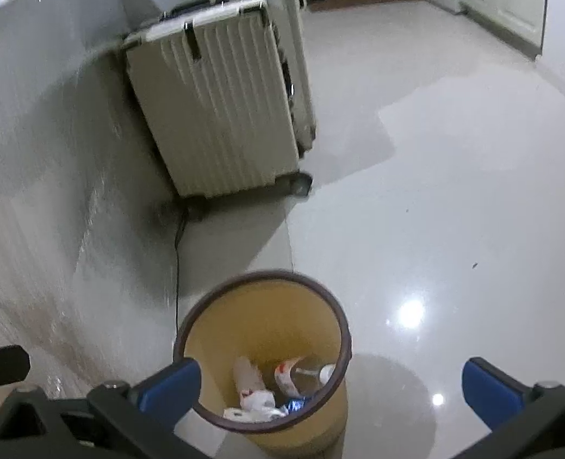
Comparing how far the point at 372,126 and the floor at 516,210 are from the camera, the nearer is the floor at 516,210.
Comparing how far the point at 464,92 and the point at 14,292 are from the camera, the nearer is the point at 14,292.
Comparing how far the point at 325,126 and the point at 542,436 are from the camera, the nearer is the point at 542,436.
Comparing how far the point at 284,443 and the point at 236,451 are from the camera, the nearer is the point at 284,443.
